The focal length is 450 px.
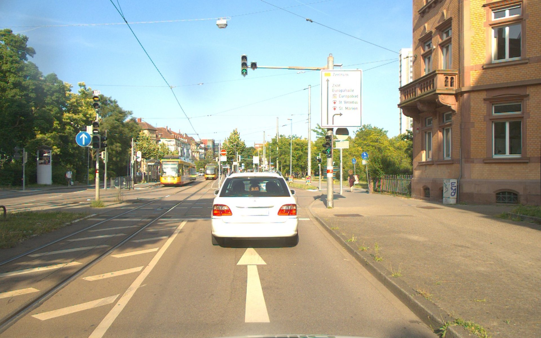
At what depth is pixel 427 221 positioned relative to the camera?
1271 cm

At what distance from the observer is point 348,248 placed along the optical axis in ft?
29.9

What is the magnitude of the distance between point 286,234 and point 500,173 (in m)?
13.5

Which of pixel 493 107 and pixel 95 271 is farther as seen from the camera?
pixel 493 107

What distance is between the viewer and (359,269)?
7308mm

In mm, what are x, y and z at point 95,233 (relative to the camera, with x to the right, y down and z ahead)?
(-4444, 1599, 11287)

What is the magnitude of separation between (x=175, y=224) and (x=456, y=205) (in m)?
11.5

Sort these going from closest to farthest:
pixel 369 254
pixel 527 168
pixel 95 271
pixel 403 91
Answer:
pixel 95 271 < pixel 369 254 < pixel 527 168 < pixel 403 91

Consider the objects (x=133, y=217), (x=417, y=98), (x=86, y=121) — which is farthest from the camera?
(x=86, y=121)

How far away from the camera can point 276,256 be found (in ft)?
27.4

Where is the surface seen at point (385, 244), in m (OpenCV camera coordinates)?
(2.11, 1.43, 8.70)

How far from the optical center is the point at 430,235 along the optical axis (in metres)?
9.96

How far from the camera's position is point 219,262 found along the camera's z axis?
7773 millimetres

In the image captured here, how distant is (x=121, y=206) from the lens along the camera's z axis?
2018 centimetres

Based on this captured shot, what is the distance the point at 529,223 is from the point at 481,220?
1273 mm

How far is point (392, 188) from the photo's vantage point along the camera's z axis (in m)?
30.1

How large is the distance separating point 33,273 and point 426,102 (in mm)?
19012

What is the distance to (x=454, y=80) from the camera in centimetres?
1998

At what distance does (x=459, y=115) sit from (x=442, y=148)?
2088 mm

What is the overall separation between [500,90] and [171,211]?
13993 mm

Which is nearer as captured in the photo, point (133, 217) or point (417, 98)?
point (133, 217)

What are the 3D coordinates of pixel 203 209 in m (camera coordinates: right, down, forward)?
(-2.96, 1.69, 18.80)
